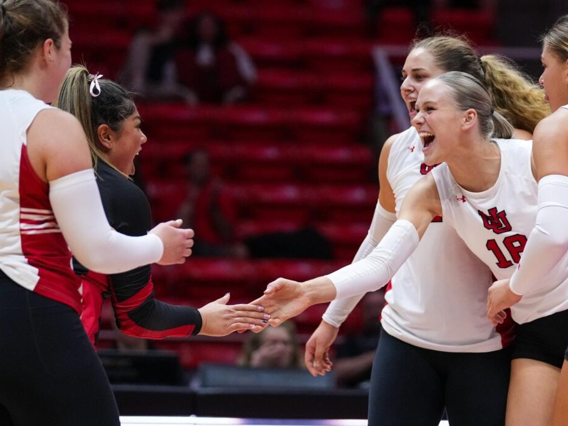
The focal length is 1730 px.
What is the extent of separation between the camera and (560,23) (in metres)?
5.23

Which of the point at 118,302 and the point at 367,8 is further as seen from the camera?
the point at 367,8

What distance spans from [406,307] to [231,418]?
3.82 feet

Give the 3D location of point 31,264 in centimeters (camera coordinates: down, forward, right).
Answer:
(12, 404, -59)

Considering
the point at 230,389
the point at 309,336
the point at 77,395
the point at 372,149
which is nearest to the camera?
the point at 77,395

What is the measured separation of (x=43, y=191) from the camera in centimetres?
407

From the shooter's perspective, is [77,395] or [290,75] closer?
[77,395]

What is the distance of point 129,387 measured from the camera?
8.38m

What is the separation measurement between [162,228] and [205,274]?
8798mm

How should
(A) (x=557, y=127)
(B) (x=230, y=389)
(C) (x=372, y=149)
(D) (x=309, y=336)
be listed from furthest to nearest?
(C) (x=372, y=149), (D) (x=309, y=336), (B) (x=230, y=389), (A) (x=557, y=127)

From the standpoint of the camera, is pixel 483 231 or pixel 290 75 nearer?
pixel 483 231

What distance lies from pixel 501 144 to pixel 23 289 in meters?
2.06

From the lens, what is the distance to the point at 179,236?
4.57 metres

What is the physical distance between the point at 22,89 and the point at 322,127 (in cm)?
1219

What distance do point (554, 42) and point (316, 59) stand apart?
12245 mm

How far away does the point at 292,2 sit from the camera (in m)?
18.3

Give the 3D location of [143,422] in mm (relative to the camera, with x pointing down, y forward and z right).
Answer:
(780, 6427, -523)

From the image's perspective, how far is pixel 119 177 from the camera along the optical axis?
4943 mm

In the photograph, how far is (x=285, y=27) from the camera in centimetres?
1792

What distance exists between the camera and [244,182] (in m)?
15.4

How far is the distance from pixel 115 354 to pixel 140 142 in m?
3.99

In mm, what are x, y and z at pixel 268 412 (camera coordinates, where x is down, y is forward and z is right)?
(956, 8289, -77)

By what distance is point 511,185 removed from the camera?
5.40m
